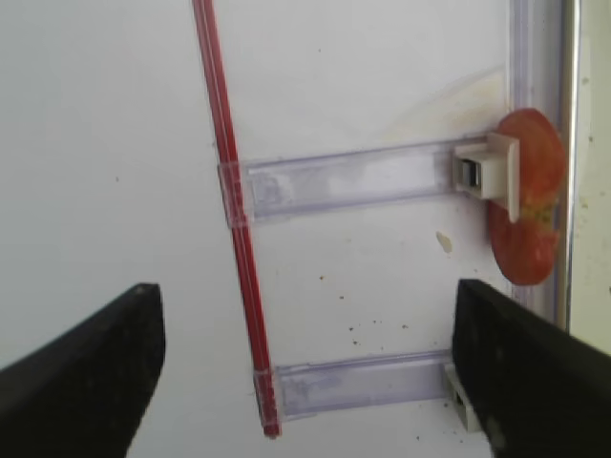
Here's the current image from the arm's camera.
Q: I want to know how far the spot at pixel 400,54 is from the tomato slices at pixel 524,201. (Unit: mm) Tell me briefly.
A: Around 101mm, point to point.
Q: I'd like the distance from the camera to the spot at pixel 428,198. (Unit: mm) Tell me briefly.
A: Maybe 277mm.
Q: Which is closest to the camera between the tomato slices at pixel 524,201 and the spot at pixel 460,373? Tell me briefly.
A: Looks like the spot at pixel 460,373.
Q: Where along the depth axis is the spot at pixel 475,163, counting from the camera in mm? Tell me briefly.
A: 234mm, roughly.
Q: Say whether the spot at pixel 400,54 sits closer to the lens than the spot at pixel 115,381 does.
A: No
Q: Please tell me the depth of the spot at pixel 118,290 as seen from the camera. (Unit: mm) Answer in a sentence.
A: I'd estimate 292mm.
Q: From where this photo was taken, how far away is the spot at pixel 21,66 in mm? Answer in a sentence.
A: It's about 256mm away.
